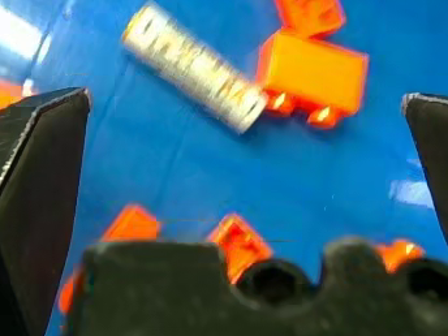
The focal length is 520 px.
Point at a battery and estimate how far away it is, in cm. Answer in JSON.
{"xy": [192, 67], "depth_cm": 15.9}
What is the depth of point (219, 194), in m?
0.164
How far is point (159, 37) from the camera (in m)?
0.158
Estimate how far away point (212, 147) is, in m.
0.167
